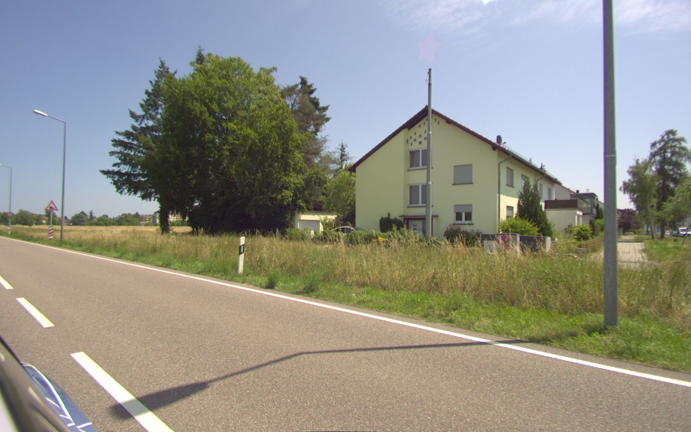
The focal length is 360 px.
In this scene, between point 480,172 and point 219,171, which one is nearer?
point 480,172

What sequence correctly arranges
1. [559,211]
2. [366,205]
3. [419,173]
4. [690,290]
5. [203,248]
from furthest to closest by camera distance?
[559,211]
[366,205]
[419,173]
[203,248]
[690,290]

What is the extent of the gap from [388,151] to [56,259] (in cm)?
2149

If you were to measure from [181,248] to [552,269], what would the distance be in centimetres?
1320

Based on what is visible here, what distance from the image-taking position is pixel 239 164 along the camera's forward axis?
29.9 meters

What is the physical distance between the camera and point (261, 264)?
1108 centimetres

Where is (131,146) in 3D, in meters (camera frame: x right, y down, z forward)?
(-26.71, -8.44, 45.90)

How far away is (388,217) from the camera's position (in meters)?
27.9

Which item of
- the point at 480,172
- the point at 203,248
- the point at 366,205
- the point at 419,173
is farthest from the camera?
the point at 366,205

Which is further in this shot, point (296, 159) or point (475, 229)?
point (296, 159)

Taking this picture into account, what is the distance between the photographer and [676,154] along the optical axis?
51164mm

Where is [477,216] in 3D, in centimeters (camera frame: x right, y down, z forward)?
(928, 13, 2430)

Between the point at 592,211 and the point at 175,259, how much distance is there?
54.3 meters

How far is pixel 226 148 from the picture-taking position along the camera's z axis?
30.6 metres

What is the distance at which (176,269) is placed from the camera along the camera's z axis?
11383 mm

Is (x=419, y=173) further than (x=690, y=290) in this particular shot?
Yes

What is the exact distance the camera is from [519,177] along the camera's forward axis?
2825cm

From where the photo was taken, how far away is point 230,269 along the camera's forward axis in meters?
10.5

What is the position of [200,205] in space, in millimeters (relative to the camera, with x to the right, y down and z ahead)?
(-13701, -900, 35261)

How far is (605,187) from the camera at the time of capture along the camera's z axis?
15.4ft

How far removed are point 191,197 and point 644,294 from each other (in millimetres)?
36467

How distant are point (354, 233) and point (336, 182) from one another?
14.3 m

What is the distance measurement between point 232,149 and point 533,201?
2523 cm
